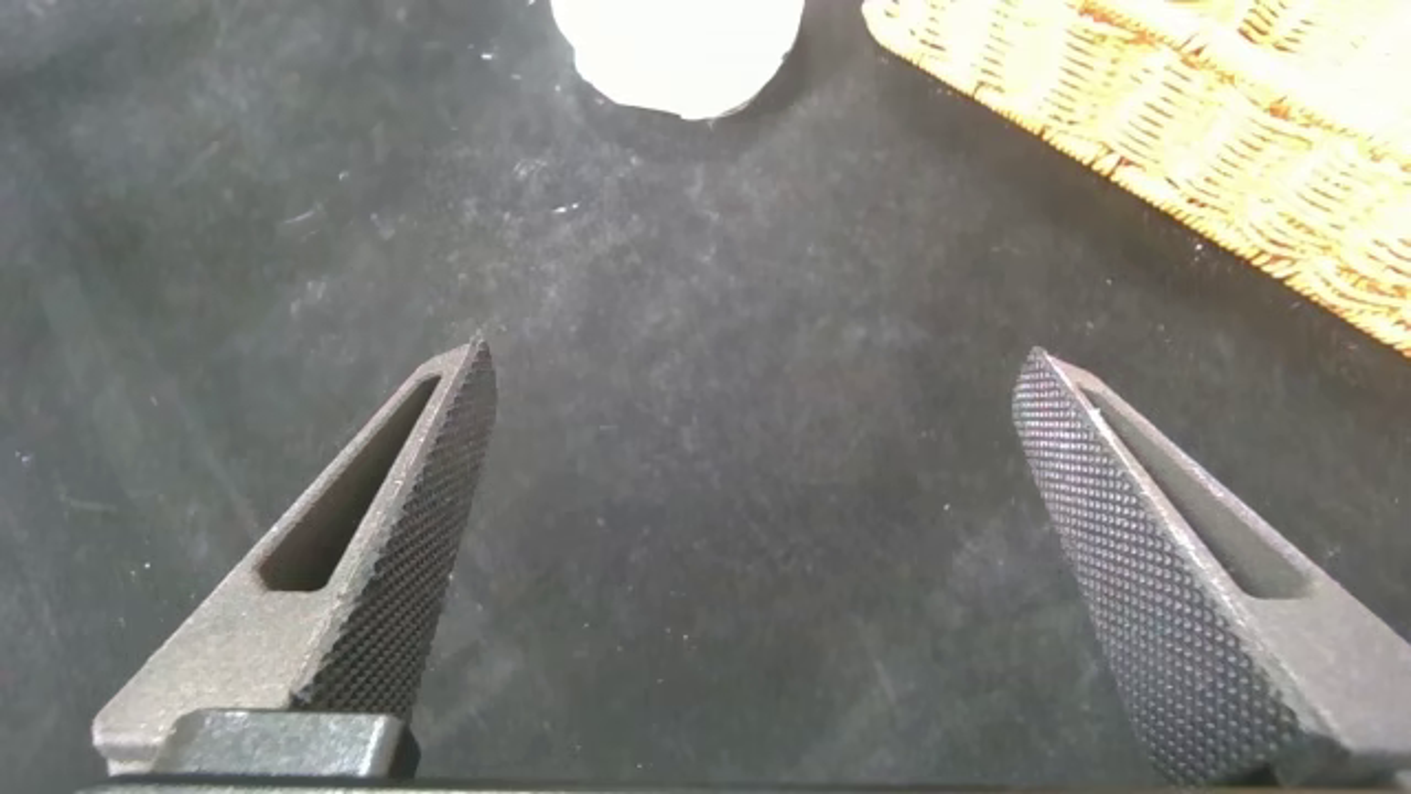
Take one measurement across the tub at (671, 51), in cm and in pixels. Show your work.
Actual size ≈ 9.6 cm
Edges: (574, 60), (783, 60)
Apparent size = 783 - 574 = 209 px
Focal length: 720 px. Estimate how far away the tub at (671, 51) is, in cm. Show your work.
Distance = focal length · actual size / apparent size = 720 · 9.6 / 209 = 33.1 cm
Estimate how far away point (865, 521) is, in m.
0.237
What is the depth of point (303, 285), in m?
0.304
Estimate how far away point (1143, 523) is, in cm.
9.1
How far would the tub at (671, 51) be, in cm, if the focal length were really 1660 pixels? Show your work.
Distance = focal length · actual size / apparent size = 1660 · 9.6 / 209 = 76.2 cm
